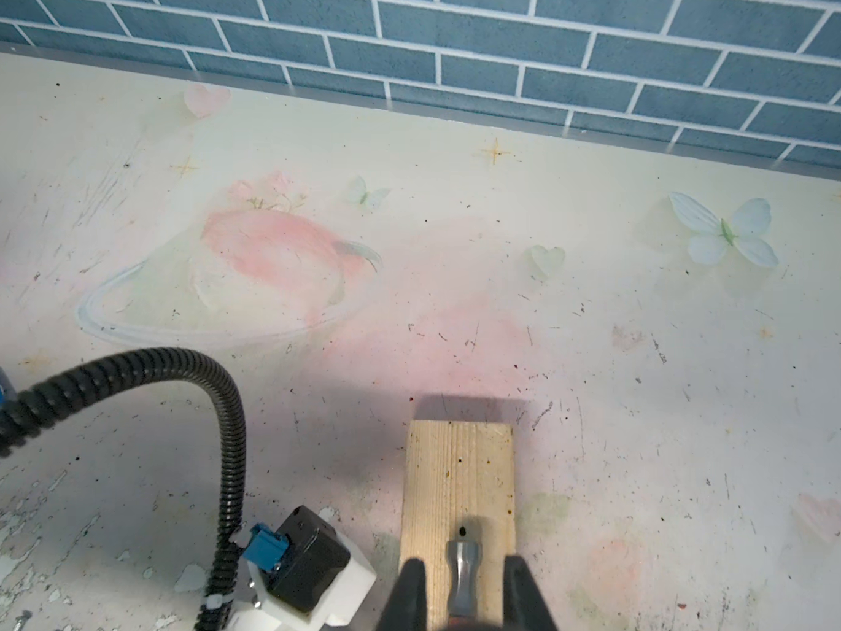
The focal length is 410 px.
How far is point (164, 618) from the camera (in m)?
0.295
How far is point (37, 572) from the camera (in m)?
0.303
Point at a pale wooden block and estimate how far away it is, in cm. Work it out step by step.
Position in the image: (459, 456)
Edge pixels: (401, 526), (514, 526)
Size in pixels = 514 - 401 = 113 px
Physical size: about 7.8 cm
Distance = focal length * physical size / size in pixels = 410 * 7.8 / 113 = 28.3 cm
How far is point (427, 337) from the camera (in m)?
0.378
